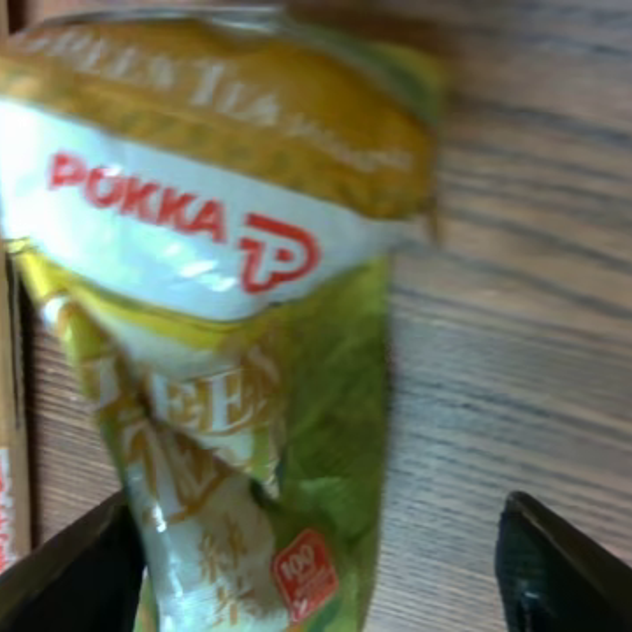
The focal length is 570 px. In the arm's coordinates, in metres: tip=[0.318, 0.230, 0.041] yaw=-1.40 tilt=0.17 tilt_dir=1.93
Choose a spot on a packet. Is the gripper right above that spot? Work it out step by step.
Packet: pixel (209, 134)
Going straight down, the gripper lands at: (354, 371)
Offset right in the image ≈ -0.016 m
Offset up in the image ≈ 0.061 m
Image right, in the arm's axes = (cos(yaw), sin(yaw)) = (cos(-1.40), sin(-1.40)) = (0.170, -0.985)
Image up, in the arm's axes = (-sin(yaw), cos(yaw)) = (0.985, 0.170)
Move = offset right × image right + offset up × image up = -0.016 × (0.170, -0.985) + 0.061 × (0.985, 0.170) = (0.057, 0.026) m
Goal = tip + move = (0.318, 0.230) + (0.057, 0.026) = (0.375, 0.256) m
Distance to move = √(0.057² + 0.026²) = 0.063 m
Lined up (within 0.02 m)? 0.063 ≥ 0.02, so no
